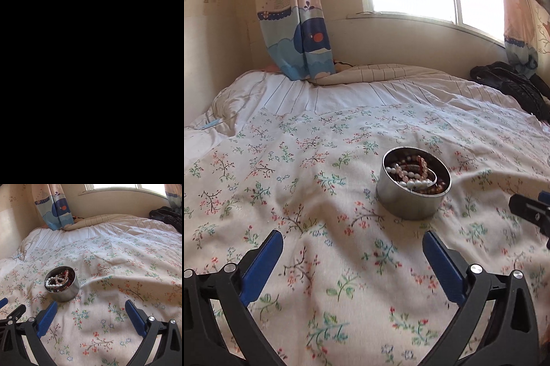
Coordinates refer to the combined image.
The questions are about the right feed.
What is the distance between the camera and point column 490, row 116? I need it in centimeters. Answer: Approximately 47.4 cm
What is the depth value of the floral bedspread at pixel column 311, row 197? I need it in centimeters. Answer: Approximately 22.9 cm
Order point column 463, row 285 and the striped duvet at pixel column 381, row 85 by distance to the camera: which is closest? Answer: Point column 463, row 285
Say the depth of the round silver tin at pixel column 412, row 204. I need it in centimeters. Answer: Approximately 19.9 cm
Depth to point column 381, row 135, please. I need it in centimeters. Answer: Approximately 34.1 cm
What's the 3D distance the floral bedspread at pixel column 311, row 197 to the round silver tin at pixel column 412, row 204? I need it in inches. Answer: Approximately 5.3 in
